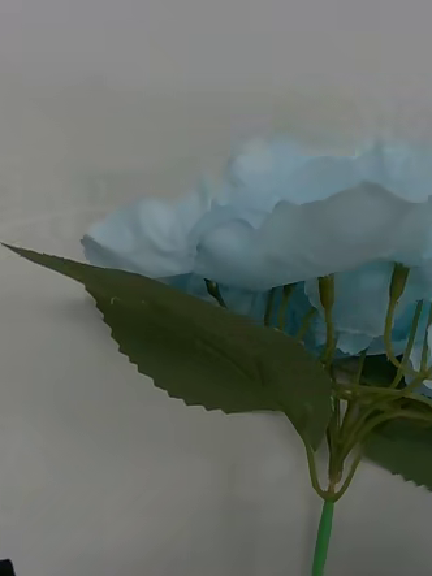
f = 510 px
deeper object, the surface at column 154, row 39 vs the surface at column 238, row 243 = The surface at column 154, row 39.
the surface at column 402, row 489 range from camera = 0.201 metres.
3D distance between the surface at column 33, row 372 and the surface at column 154, row 39 = 0.130 metres.
depth to the surface at column 3, row 317 = 0.183 metres.
the surface at column 115, row 137 to the surface at column 3, row 317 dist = 0.076 metres.
